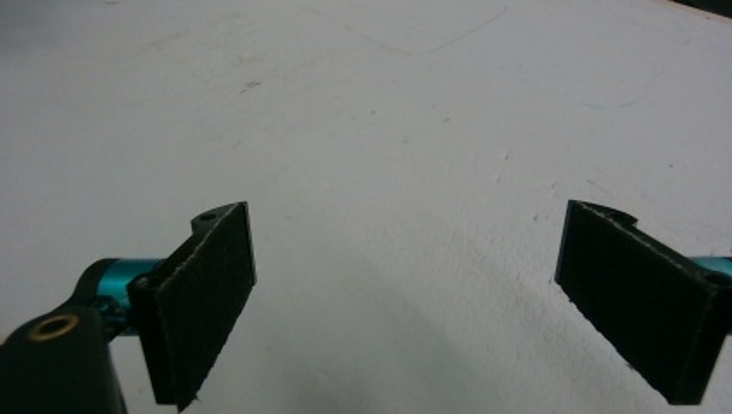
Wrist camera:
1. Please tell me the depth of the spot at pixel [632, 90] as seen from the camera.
9.8 inches.
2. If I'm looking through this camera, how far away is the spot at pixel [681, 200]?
7.3 inches.
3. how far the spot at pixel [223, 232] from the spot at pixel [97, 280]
1.0 inches.
